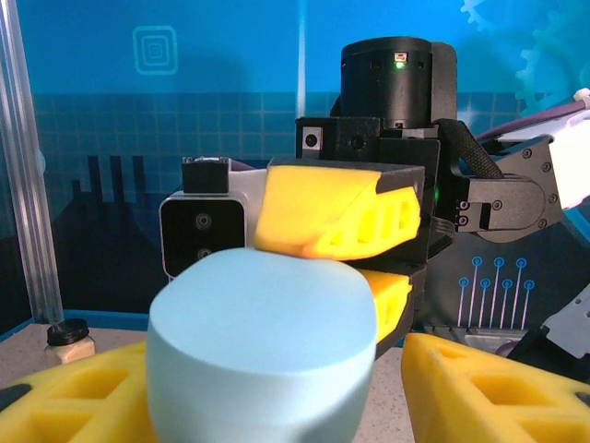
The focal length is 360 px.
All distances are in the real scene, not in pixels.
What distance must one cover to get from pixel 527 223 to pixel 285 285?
8.07 inches

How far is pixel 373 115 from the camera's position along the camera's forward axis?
8.43 inches

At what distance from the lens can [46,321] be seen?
27.38 inches

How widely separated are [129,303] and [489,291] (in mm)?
673

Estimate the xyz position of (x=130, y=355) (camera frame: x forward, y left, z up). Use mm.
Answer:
(71, 33, -27)

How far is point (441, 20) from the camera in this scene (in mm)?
544

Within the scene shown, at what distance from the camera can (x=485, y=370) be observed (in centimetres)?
7.0

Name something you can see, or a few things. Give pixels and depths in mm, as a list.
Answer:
- case (263, 342): 54 mm

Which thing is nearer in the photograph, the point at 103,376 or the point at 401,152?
the point at 103,376

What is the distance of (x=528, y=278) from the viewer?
61.4 cm

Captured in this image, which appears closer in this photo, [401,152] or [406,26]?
[401,152]

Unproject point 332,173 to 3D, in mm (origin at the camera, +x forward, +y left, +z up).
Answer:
(100, -10, 13)

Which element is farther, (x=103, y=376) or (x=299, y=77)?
(x=299, y=77)

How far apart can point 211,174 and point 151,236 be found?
549 mm

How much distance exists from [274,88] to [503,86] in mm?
363

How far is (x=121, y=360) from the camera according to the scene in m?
0.070

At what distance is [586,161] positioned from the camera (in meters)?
0.231

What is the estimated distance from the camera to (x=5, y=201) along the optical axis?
62.6 cm
